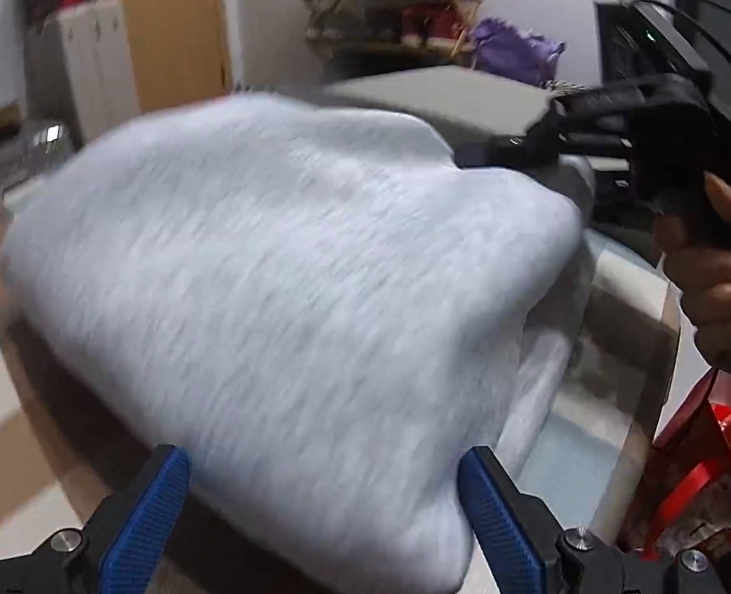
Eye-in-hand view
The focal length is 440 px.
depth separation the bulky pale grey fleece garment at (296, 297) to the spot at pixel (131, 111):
1245 mm.
